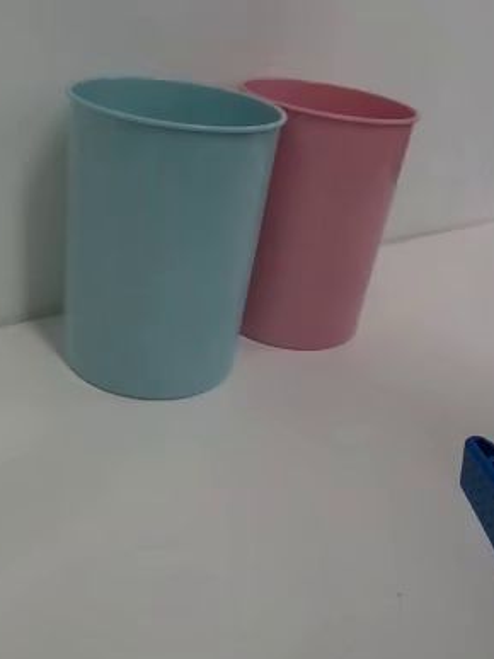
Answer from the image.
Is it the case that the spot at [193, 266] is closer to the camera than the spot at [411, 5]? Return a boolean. True
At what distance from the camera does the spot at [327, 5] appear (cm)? Approximately 64.4cm
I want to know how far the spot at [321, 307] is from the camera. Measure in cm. Approximately 62.0cm
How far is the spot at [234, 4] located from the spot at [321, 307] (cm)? Approximately 28.5cm
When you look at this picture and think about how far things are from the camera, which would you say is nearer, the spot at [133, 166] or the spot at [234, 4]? The spot at [133, 166]
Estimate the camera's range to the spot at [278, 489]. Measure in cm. Approximately 46.6cm
